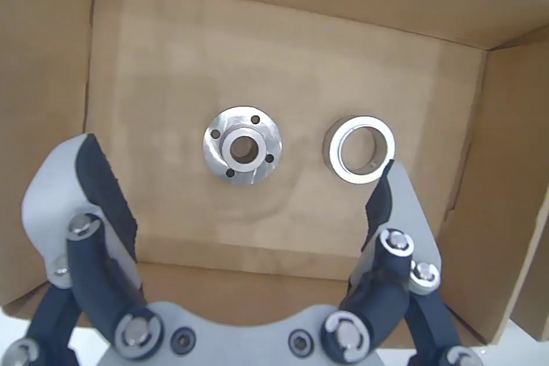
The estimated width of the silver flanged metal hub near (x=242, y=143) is 56 millimeters.
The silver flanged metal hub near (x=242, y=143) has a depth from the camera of 200 millimeters.
